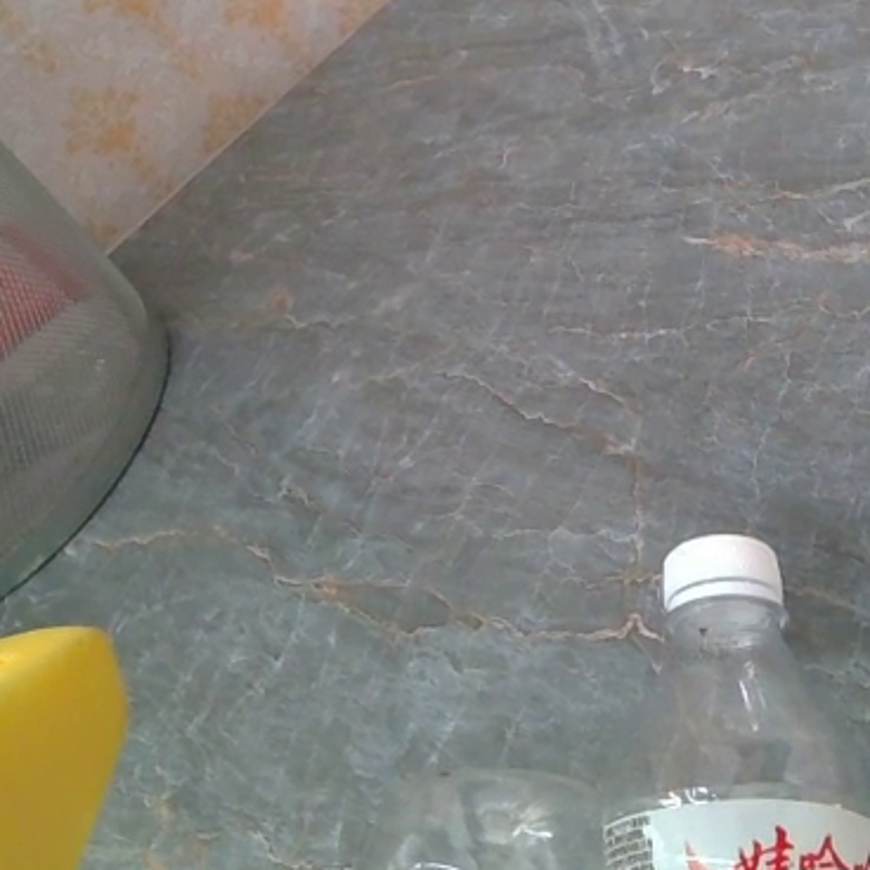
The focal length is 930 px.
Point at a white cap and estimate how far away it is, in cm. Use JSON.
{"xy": [717, 563], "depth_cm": 24.4}
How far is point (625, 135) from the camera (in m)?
0.454
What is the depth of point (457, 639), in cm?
31.2
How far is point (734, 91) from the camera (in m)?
0.446
